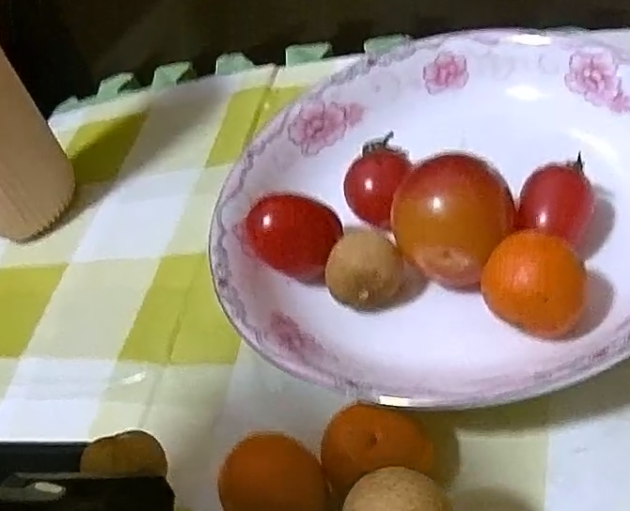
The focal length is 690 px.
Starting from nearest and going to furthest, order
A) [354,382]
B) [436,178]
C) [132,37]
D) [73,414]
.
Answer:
1. [354,382]
2. [436,178]
3. [73,414]
4. [132,37]

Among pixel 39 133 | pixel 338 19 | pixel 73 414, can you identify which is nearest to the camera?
pixel 73 414

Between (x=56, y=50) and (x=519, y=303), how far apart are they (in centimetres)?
37.1

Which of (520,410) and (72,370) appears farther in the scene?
(72,370)

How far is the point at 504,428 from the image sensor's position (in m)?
0.199

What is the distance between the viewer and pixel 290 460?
0.619ft

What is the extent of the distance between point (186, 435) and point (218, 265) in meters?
0.060

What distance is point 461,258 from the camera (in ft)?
0.699

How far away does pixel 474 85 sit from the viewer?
0.948ft

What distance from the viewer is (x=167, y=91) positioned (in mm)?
400

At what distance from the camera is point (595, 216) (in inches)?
9.20

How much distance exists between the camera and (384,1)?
350 millimetres

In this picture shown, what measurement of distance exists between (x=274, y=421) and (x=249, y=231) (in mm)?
65

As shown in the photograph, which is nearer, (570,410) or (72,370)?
(570,410)

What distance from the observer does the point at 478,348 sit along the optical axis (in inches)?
8.42

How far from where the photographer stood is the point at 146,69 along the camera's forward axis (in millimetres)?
431

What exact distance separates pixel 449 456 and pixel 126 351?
138mm

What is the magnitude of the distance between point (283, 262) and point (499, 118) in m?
0.113

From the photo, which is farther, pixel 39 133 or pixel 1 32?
pixel 1 32

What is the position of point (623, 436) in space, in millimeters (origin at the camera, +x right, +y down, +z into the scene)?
(89, 51, 184)

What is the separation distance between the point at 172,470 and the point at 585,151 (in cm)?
19.2

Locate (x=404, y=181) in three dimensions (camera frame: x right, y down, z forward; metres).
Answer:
(0.029, -0.024, 0.228)

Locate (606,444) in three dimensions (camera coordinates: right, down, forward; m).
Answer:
(0.084, 0.053, 0.184)
